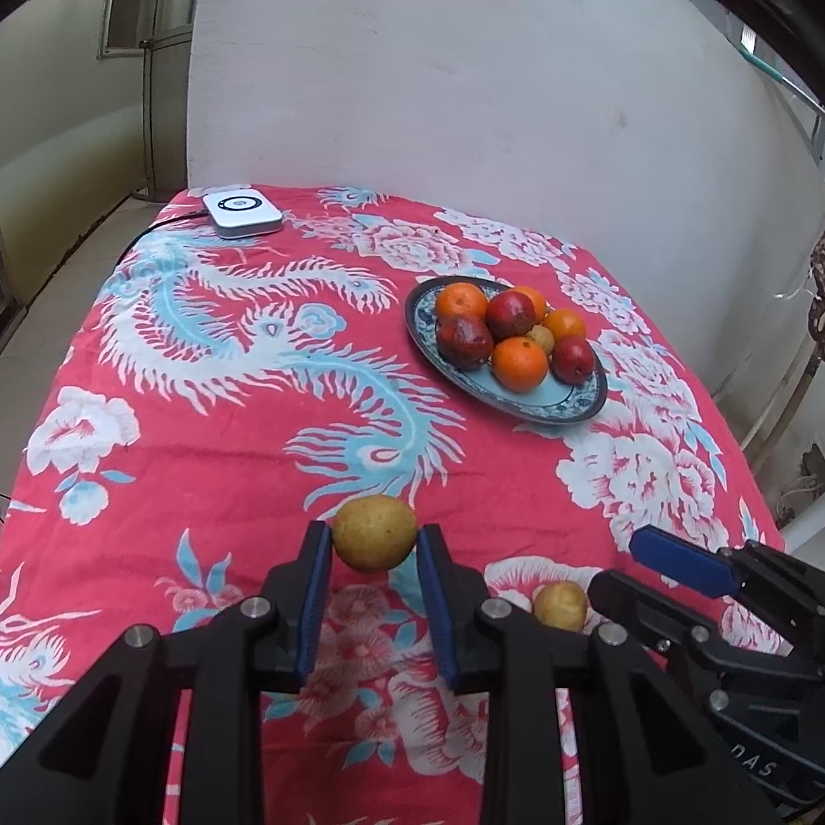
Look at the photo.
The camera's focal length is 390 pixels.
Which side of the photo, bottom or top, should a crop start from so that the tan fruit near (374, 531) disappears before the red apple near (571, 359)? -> bottom
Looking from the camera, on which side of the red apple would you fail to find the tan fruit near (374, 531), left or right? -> right
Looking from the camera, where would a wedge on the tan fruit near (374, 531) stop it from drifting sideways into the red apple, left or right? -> right
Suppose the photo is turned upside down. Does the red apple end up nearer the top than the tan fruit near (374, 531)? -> no
